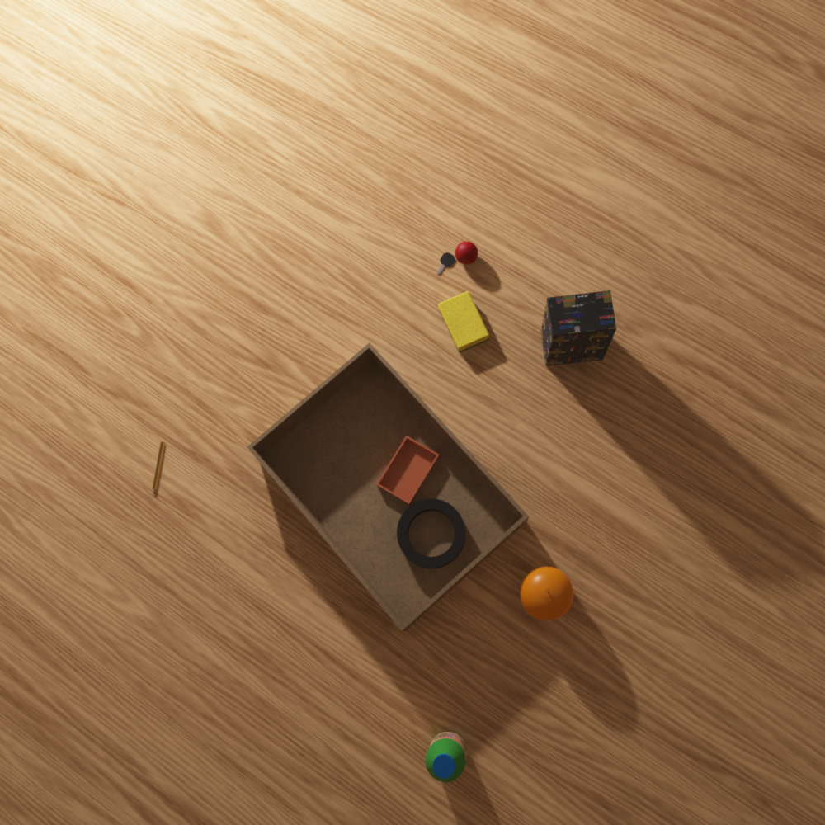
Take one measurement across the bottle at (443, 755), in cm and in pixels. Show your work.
Actual size ≈ 5.2 cm
Endpoints: (428, 750), (464, 762)
Apparent size = √((464 - 428)² + (762 - 750)²) = 38 px
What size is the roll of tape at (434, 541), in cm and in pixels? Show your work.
Actual size ≈ 11.0 cm
Endpoints: (415, 502), (446, 564)
Apparent size = √((446 - 415)² + (564 - 502)²) = 69 px
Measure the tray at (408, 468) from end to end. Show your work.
Actual size ≈ 9.4 cm
Endpoints: (393, 494), (422, 445)
Apparent size = √((422 - 393)² + (494 - 445)²) = 57 px
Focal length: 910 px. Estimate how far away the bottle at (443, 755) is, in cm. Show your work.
Distance = focal length · actual size / apparent size = 910 · 5.2 / 38 = 124.5 cm
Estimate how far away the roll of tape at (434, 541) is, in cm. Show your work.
Distance = focal length · actual size / apparent size = 910 · 11.0 / 69 = 145.1 cm
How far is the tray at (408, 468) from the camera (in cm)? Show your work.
Distance = focal length · actual size / apparent size = 910 · 9.4 / 57 = 150.1 cm
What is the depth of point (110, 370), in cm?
159.2
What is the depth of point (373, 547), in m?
1.482
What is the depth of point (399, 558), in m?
1.475
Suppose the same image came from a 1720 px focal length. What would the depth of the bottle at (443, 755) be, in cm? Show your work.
Distance = focal length · actual size / apparent size = 1720 · 5.2 / 38 = 235.4 cm
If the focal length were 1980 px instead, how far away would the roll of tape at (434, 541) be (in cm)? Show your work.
Distance = focal length · actual size / apparent size = 1980 · 11.0 / 69 = 315.7 cm
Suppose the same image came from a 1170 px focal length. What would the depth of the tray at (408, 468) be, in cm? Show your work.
Distance = focal length · actual size / apparent size = 1170 · 9.4 / 57 = 192.9 cm
